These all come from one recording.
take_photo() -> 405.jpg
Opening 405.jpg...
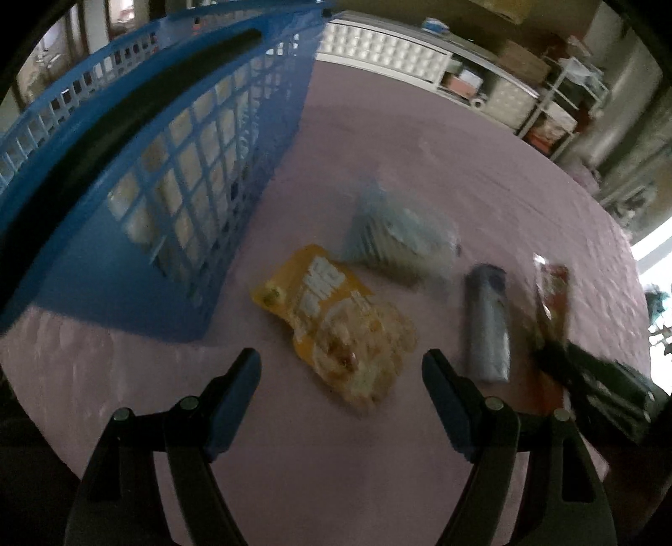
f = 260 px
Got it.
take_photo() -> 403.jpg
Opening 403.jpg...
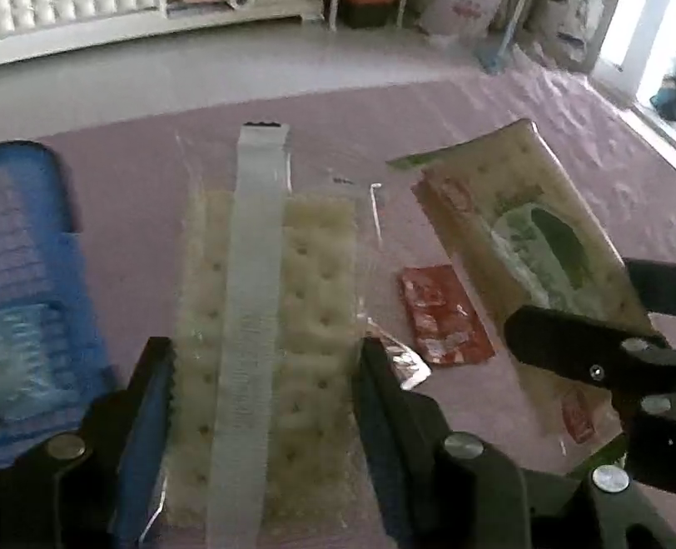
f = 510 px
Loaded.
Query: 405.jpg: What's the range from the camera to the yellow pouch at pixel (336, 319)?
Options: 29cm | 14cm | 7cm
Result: 14cm
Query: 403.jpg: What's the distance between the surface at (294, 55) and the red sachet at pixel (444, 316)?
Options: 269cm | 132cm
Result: 132cm
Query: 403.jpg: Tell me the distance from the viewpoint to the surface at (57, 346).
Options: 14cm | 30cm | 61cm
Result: 30cm
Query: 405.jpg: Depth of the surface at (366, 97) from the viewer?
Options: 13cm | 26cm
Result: 26cm
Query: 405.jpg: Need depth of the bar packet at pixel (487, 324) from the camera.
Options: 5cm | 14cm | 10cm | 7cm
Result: 14cm
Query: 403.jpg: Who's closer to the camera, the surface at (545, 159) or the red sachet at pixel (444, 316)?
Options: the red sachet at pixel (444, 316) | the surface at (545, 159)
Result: the surface at (545, 159)
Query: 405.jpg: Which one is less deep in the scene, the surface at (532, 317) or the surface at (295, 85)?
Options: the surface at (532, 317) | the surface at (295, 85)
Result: the surface at (295, 85)
